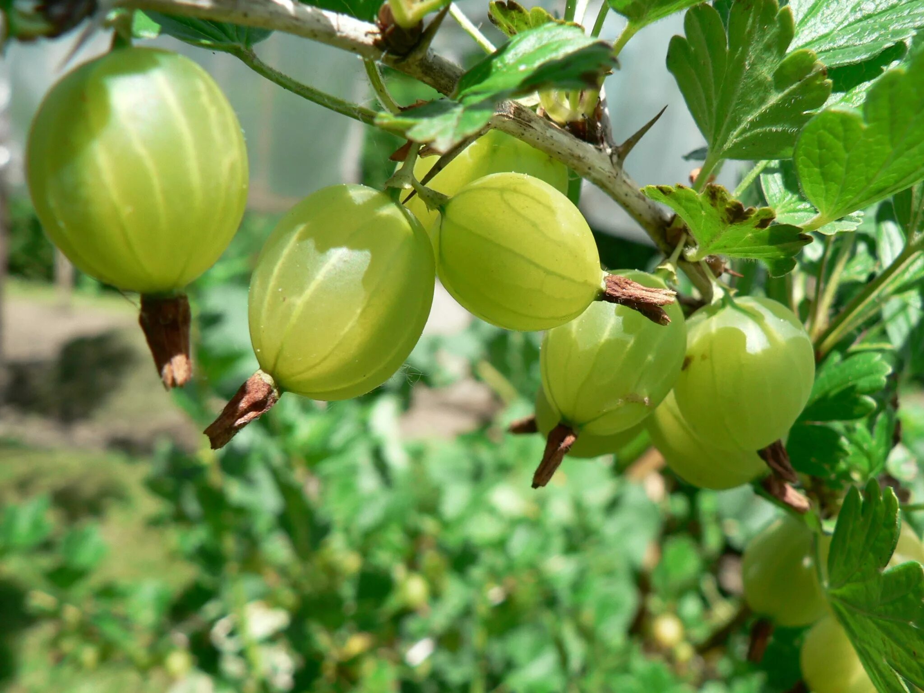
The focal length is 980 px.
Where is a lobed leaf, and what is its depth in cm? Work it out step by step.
Pixel: (505, 82)
Edge pixels: (387, 128), (598, 40)
Apparent size = √((598 - 387)² + (128 - 40)²) = 229 px
Physical size ≈ 1.8 cm
Depth = focal length · physical size / apparent size = 980 · 1.8 / 229 = 7.7 cm
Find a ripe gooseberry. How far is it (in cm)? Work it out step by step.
Pixel: (140, 183)
Edge pixels: (114, 50), (178, 382)
Apparent size = √((178 - 114)² + (382 - 50)²) = 338 px
Physical size ≈ 2.6 cm
Depth = focal length · physical size / apparent size = 980 · 2.6 / 338 = 7.5 cm
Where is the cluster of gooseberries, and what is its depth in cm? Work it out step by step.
Pixel: (381, 274)
Edge pixels: (32, 152), (803, 402)
Apparent size = √((803 - 32)² + (402 - 152)²) = 811 px
Physical size ≈ 7.1 cm
Depth = focal length · physical size / apparent size = 980 · 7.1 / 811 = 8.6 cm
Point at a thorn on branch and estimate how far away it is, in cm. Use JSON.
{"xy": [443, 159], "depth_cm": 9.0}
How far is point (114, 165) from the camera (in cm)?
7.4
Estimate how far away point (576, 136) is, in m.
0.101
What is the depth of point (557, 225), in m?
0.088
